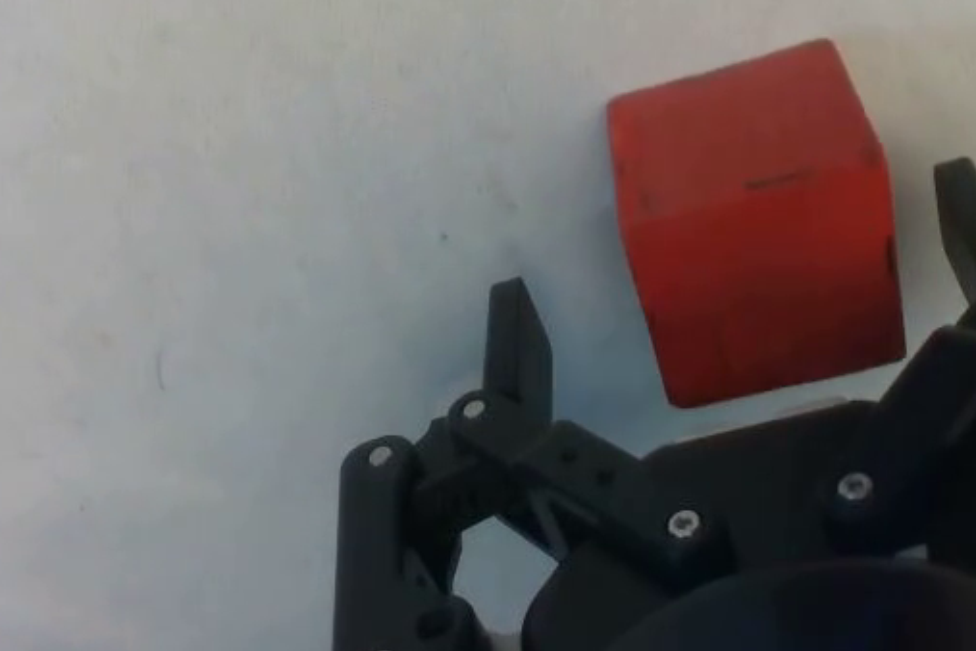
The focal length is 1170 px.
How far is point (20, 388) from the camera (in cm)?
29.3
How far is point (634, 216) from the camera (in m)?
0.214
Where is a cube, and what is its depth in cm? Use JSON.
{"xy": [757, 218], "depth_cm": 21.1}
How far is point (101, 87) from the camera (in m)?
0.243
